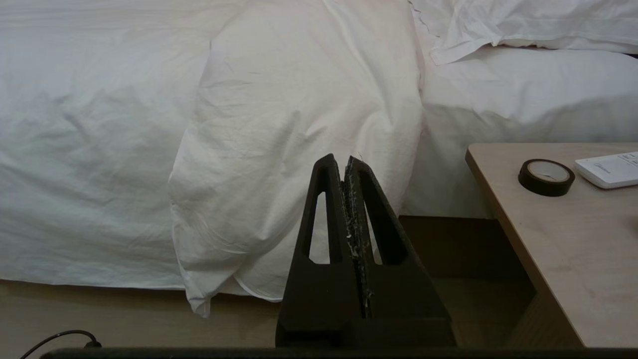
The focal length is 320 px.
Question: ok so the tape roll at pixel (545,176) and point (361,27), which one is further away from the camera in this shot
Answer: Point (361,27)

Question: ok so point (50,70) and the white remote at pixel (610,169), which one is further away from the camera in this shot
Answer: Point (50,70)

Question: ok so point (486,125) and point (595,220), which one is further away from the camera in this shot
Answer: Point (486,125)

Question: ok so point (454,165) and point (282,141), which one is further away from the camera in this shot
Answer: Point (454,165)

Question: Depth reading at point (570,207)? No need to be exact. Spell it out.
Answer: Three hundred sixty-one millimetres

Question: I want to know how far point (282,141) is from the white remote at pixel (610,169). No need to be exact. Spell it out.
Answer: Four hundred twelve millimetres

